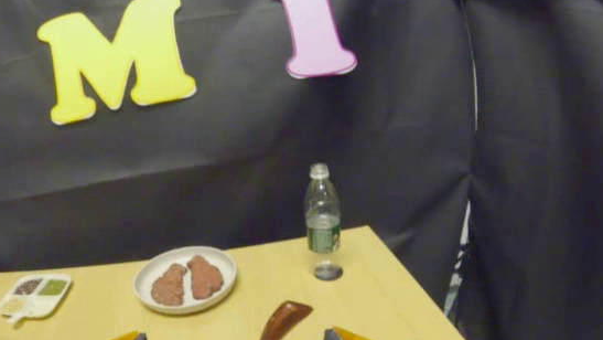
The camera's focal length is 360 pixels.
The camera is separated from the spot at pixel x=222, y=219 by 32.7 in.
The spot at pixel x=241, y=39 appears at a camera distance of 30.3 in.
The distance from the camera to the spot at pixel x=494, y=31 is 31.0 in.
